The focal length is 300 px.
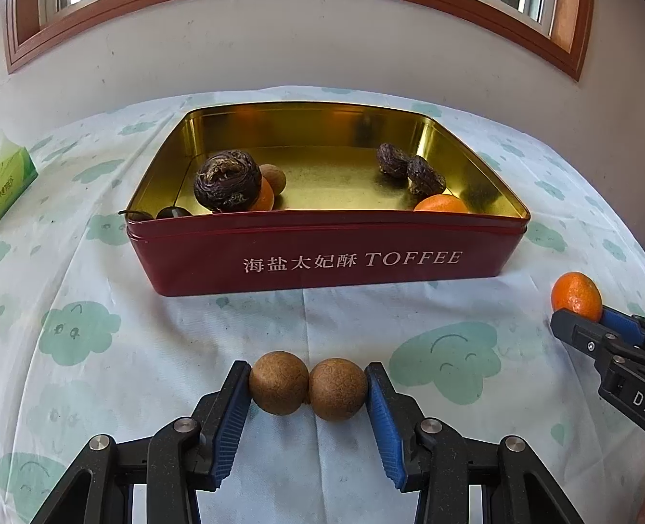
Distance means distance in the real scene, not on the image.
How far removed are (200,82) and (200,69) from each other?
1.24 inches

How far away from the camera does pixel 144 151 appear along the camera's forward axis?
0.905 feet

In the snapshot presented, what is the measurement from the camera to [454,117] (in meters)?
0.454

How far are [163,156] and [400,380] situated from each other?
0.654 ft

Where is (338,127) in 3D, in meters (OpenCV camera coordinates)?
(0.017, -0.133, 0.272)

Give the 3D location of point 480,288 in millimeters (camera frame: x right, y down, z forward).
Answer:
(104, 15, 175)

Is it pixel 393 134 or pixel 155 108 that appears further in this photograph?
pixel 155 108

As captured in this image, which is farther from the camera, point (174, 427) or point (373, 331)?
point (373, 331)

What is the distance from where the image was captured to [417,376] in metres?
0.131

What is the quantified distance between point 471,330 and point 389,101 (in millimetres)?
437

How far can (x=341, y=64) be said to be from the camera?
0.530 m

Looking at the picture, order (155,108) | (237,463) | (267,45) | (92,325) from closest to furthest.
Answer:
1. (237,463)
2. (92,325)
3. (155,108)
4. (267,45)

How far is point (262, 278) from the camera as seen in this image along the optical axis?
15.0 centimetres

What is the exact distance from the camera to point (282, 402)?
99mm

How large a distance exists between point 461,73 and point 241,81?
498 mm

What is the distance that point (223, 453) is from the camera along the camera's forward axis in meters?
0.068

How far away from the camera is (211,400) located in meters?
0.085

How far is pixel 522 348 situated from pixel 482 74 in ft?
2.279

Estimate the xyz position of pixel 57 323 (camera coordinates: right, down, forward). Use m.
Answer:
(-0.163, 0.033, 0.125)

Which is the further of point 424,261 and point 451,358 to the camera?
point 424,261

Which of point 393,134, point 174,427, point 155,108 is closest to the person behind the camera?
point 174,427

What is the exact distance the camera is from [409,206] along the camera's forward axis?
0.230m

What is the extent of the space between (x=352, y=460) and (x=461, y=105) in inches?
29.87
